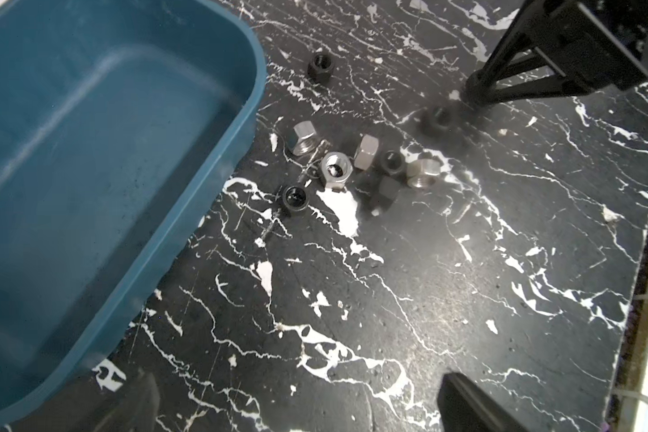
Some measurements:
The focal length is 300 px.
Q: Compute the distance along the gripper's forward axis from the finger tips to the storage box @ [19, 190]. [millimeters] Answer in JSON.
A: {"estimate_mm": 138}
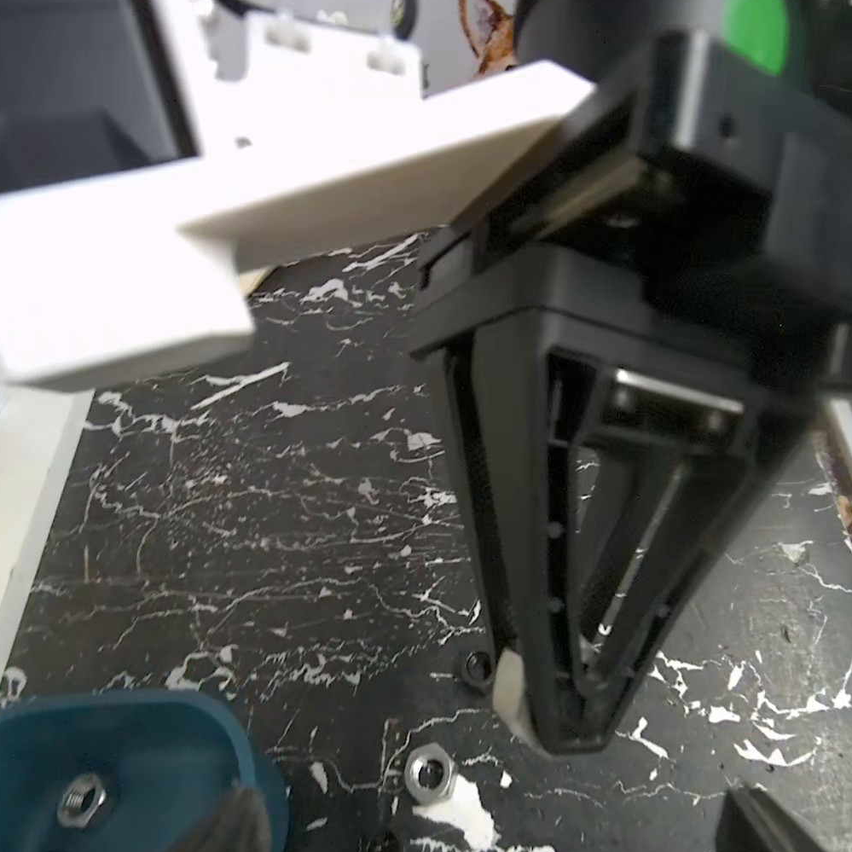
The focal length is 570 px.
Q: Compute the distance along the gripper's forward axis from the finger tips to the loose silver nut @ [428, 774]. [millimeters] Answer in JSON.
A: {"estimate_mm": 133}
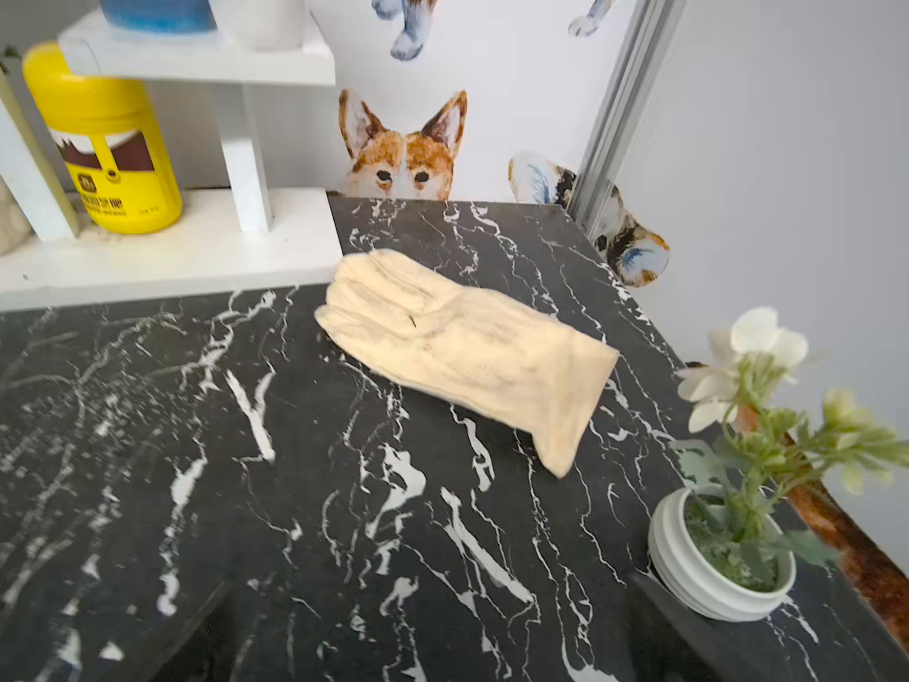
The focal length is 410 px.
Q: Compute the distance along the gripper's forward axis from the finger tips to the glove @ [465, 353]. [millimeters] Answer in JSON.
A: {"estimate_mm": 231}
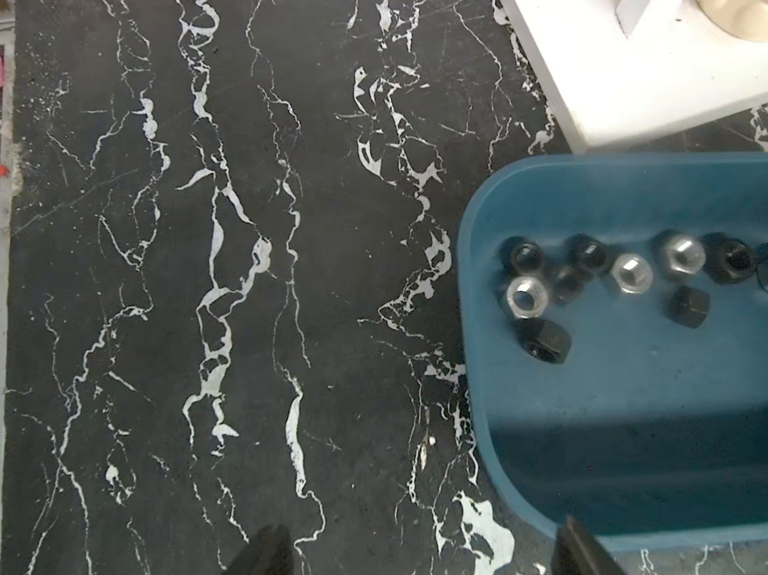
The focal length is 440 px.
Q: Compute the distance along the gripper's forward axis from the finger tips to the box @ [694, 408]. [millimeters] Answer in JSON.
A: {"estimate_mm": 135}
